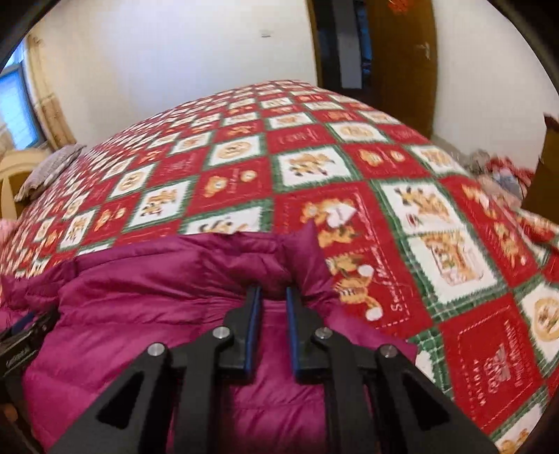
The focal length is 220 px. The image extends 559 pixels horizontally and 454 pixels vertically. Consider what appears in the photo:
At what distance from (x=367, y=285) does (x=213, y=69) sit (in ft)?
6.809

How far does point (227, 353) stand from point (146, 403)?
3.5cm

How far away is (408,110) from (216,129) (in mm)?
2131

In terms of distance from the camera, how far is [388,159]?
8.90 inches

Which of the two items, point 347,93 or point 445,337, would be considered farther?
point 347,93

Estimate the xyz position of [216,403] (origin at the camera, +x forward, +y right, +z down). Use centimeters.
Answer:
(4.6, -1.6, 4.6)

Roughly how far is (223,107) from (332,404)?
2.371 feet

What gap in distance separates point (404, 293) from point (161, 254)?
0.544 feet

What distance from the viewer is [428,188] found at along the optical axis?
180 millimetres

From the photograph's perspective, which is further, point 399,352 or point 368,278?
point 368,278

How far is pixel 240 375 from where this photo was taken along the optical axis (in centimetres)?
6.3

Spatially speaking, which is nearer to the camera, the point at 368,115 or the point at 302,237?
the point at 302,237

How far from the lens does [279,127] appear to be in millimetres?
342

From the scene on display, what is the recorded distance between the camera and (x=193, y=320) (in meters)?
0.113

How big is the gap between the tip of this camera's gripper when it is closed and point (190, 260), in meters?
0.059

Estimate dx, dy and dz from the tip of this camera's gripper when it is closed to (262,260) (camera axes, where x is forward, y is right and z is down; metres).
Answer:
(0.003, -0.008, -0.023)

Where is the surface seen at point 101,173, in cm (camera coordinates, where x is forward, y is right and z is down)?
(41.7, -45.8, -17.4)

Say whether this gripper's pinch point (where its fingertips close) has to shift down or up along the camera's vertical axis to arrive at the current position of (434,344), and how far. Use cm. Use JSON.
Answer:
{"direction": "down", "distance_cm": 2.4}

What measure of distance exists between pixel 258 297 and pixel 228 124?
427 mm

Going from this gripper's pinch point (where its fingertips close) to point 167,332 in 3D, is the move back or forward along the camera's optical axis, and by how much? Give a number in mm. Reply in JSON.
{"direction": "back", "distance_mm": 22}

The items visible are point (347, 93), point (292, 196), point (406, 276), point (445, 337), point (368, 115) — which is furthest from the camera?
point (347, 93)

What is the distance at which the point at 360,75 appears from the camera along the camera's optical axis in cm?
288.3

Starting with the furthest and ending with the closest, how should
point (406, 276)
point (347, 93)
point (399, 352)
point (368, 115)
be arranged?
1. point (347, 93)
2. point (368, 115)
3. point (406, 276)
4. point (399, 352)

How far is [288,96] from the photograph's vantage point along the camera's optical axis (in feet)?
1.735

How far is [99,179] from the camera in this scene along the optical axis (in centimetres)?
38.6

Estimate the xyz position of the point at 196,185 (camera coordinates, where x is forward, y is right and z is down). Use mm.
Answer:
(249, -95, -66)

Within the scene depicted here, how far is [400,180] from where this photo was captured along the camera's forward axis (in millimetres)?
194
